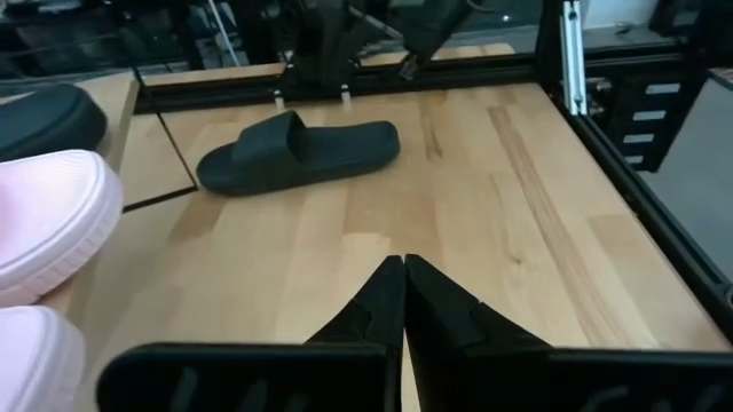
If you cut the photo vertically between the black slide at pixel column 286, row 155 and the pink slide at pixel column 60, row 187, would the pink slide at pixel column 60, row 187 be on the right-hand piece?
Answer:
no
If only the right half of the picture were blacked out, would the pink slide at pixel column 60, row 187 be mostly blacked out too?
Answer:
no
